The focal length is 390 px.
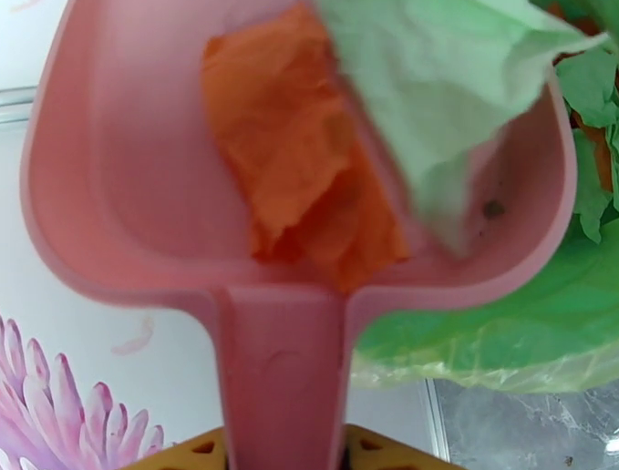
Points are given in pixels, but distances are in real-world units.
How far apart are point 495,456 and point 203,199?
0.438m

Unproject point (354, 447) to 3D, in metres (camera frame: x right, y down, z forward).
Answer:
(0.011, 0.047, 0.076)

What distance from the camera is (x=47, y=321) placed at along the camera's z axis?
0.287m

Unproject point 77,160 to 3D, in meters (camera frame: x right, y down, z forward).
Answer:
(-0.067, -0.023, 0.095)

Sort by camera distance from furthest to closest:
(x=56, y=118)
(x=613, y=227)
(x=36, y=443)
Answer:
(x=36, y=443), (x=613, y=227), (x=56, y=118)

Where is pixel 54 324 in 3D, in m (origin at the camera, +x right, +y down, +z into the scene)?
(-0.238, 0.082, 0.291)

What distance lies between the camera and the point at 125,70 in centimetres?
10.4

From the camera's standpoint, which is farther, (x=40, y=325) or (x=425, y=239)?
(x=40, y=325)

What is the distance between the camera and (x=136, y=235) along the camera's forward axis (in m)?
0.103

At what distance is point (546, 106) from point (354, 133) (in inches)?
2.16

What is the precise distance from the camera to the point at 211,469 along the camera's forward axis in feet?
0.219

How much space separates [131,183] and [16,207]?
0.303 metres

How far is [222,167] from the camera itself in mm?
106

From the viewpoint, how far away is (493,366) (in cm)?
9.8

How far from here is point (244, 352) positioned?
0.066m

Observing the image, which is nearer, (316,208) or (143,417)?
(316,208)

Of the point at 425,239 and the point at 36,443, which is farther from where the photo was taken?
the point at 36,443

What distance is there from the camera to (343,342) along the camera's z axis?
0.067m

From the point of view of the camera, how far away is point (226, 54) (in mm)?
103

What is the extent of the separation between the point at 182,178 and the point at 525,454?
0.431 m

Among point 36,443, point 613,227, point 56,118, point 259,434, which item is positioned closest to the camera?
point 259,434

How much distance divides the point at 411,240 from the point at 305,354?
0.053 metres

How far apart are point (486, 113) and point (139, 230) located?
10.7 cm
